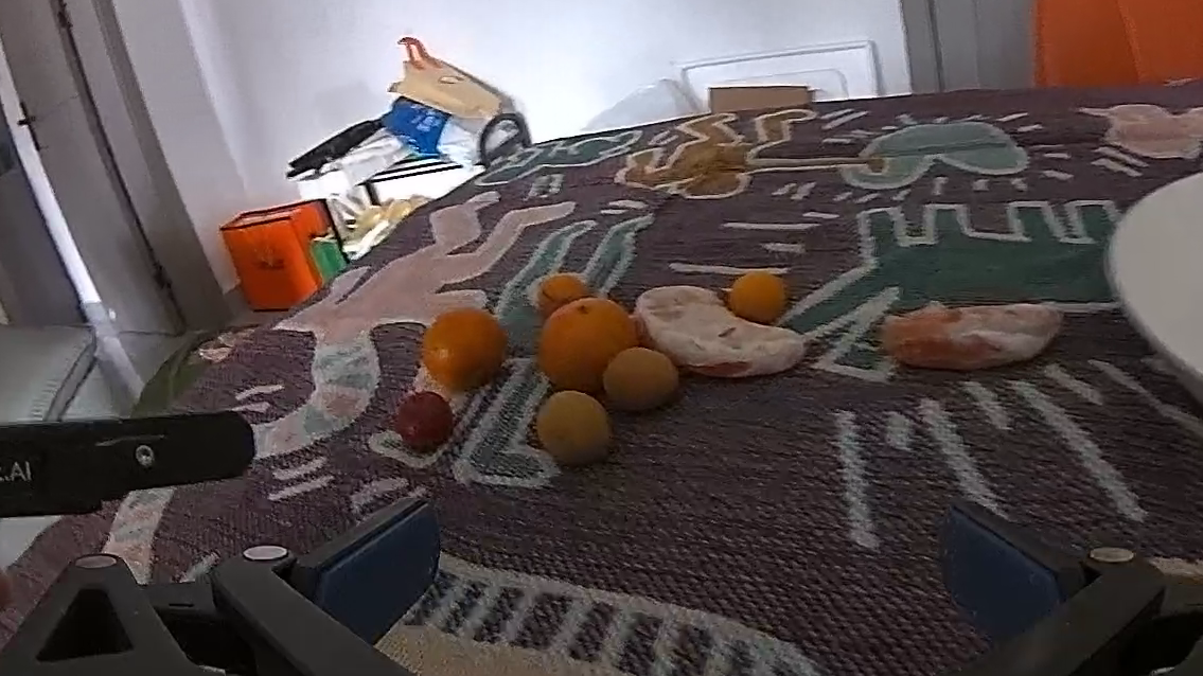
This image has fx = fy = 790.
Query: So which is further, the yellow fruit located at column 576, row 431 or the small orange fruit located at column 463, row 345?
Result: The small orange fruit
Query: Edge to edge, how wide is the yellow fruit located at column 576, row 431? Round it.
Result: 3cm
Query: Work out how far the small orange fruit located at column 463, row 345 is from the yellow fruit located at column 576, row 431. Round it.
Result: 9cm
